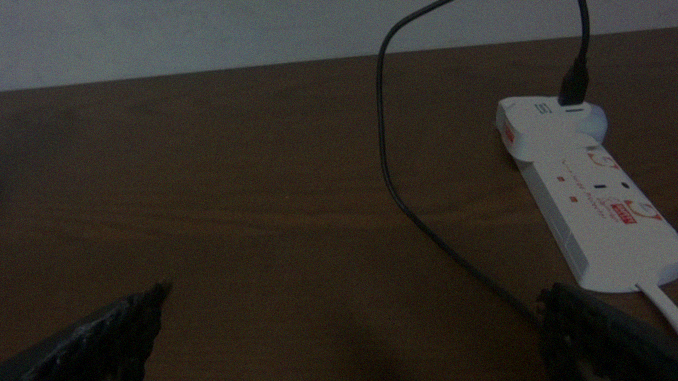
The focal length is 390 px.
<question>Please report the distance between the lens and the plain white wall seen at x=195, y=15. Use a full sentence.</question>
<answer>The camera is separated from the plain white wall seen at x=195, y=15 by 54.2cm.</answer>
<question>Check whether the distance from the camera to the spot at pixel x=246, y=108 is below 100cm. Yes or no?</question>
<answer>Yes.</answer>
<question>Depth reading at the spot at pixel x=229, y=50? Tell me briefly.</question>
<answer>The spot at pixel x=229, y=50 sits 57.4cm from the camera.</answer>
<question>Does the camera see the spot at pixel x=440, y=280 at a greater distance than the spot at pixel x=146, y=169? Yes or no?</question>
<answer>No.</answer>
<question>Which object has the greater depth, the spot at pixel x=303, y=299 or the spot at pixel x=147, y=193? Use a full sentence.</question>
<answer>Checking the spot at pixel x=303, y=299 against the spot at pixel x=147, y=193, the farther from the camera turns out to be the spot at pixel x=147, y=193.</answer>
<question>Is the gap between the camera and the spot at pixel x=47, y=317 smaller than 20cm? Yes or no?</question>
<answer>No.</answer>
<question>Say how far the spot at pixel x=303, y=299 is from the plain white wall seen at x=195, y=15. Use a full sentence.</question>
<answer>Between the spot at pixel x=303, y=299 and the plain white wall seen at x=195, y=15, the distance is 45.8cm.</answer>
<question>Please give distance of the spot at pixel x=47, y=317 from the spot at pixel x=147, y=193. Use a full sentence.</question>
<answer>In the real scene, the spot at pixel x=47, y=317 and the spot at pixel x=147, y=193 are separated by 13.4cm, point to point.</answer>
